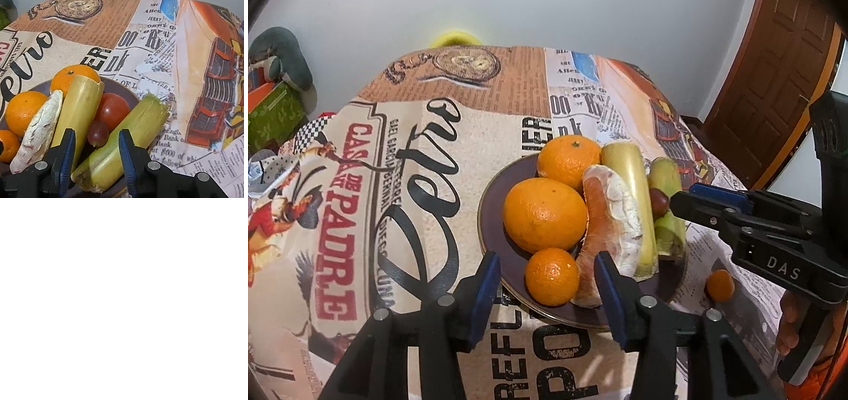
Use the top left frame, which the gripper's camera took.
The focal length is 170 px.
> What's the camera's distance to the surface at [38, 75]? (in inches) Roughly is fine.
Around 11 in.
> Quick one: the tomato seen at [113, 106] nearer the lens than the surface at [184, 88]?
yes
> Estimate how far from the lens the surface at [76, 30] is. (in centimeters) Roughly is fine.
The depth is 35 cm.
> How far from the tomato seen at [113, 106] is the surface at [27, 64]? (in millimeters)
About 211 mm.
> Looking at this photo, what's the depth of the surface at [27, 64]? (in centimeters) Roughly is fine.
The depth is 28 cm.
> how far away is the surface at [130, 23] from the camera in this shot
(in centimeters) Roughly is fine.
36 cm from the camera.
